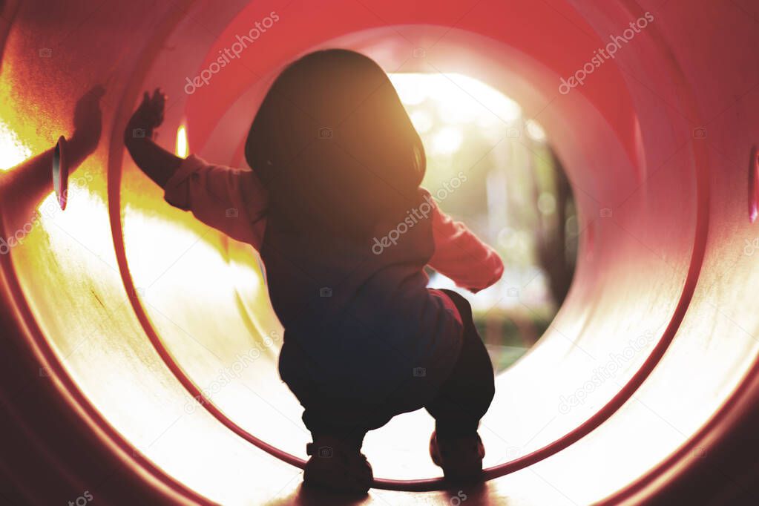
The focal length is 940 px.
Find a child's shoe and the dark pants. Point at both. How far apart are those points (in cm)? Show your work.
Child's shoe: pixel (337, 466), depth ≈ 119.9 cm
Dark pants: pixel (442, 403), depth ≈ 124.7 cm
Difference across the image ≈ 15.5 cm
Depth difference = 124.7 - 119.9 = 4.8 cm
Total distance = √(difference across the image² + depth difference²) = √(15.5² + 4.8²) = 16.2 cm
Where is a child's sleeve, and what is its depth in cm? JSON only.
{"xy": [220, 198], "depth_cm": 120.6}
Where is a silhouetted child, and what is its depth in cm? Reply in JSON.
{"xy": [349, 262], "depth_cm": 117.5}
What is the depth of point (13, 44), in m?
1.047
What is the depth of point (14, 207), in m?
1.080
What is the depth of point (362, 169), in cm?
116.6
